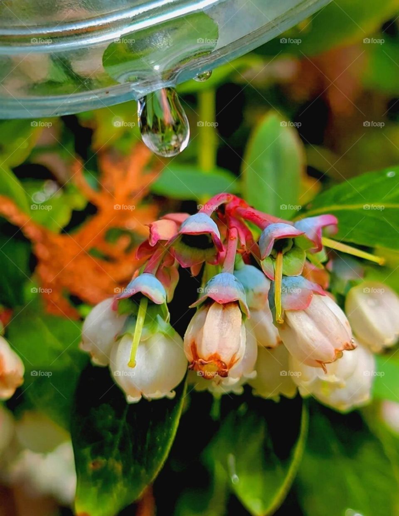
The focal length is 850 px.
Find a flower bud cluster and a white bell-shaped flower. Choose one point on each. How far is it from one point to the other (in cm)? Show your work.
Flower bud cluster: pixel (244, 312), depth ≈ 7.2 cm
White bell-shaped flower: pixel (338, 379), depth ≈ 7.9 cm
Offset across the image ≈ 1.1 cm
Depth offset = 7.9 - 7.2 = 0.7 cm
Total distance = sqrt(offset across the image^2 + depth offset^2) = sqrt(1.1^2 + 0.7^2) = 1.3 cm
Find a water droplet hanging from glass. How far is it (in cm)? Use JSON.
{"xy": [163, 122], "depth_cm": 8.3}
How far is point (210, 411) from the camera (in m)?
0.09
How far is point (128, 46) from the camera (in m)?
0.08
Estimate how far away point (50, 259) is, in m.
0.10
